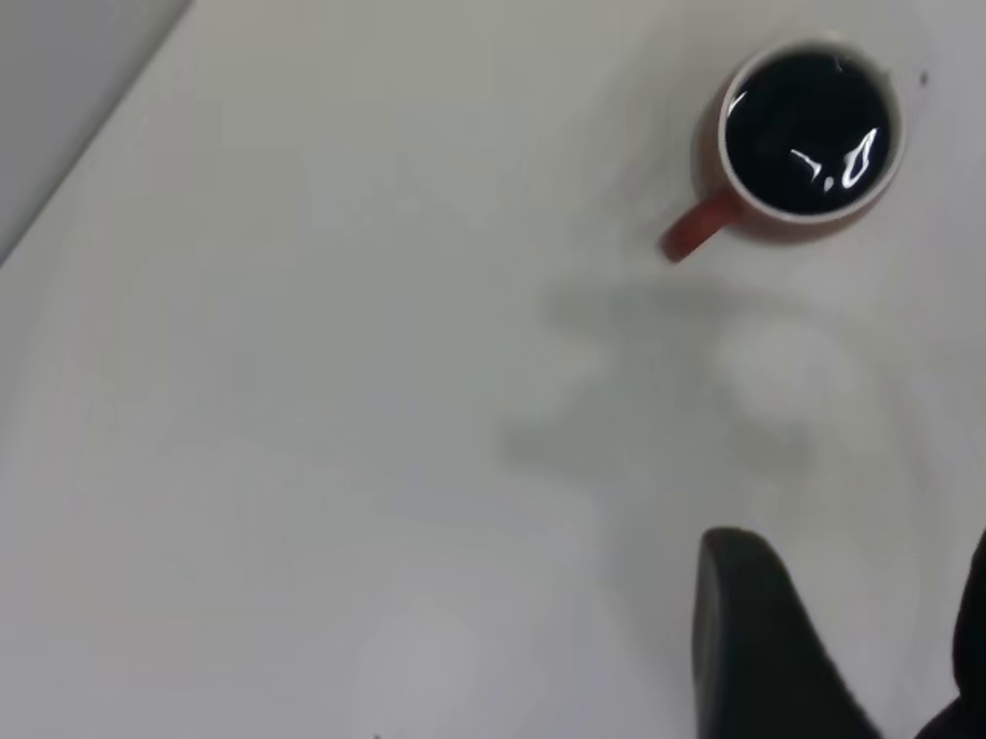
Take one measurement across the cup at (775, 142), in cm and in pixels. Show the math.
Actual span ≈ 9.0 cm
Edges: (760, 52), (793, 240)
Apparent span = √((793 - 760)² + (240 - 52)²) = 191 px
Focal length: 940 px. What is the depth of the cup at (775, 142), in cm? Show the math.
Depth = focal length × actual span / apparent span = 940 × 9.0 / 191 = 44.3 cm
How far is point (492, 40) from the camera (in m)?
0.516
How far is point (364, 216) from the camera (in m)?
0.536
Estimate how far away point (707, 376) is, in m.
0.513
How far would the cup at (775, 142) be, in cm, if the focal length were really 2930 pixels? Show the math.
Depth = focal length × actual span / apparent span = 2930 × 9.0 / 191 = 138.1 cm
